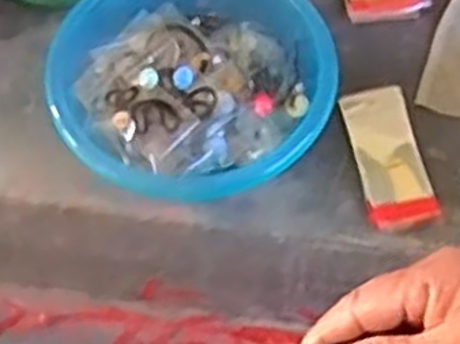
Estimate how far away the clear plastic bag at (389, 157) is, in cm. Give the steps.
Edge pixels: (369, 89), (409, 226)
Physical size ≈ 11.8 cm
Apparent size = √((409 - 369)² + (226 - 89)²) = 143 px
Focal length ≈ 950 px
Depth = focal length · physical size / apparent size = 950 · 11.8 / 143 = 78.4 cm
